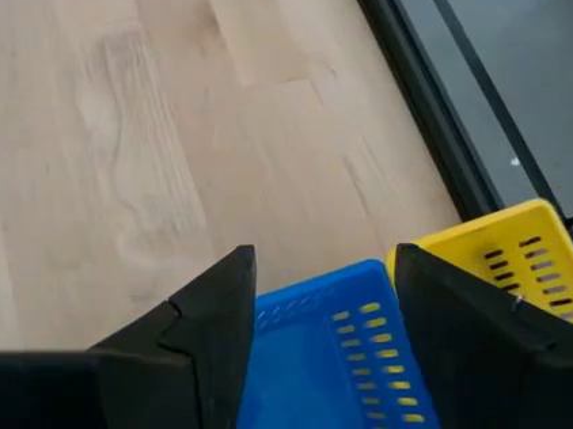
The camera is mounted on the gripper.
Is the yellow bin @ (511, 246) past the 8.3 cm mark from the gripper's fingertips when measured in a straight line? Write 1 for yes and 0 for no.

1

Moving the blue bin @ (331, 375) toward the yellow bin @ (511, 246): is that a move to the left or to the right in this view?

Right

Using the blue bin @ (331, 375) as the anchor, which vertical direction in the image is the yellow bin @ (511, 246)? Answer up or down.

Up

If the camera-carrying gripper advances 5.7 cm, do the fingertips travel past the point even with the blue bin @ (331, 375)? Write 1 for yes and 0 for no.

0

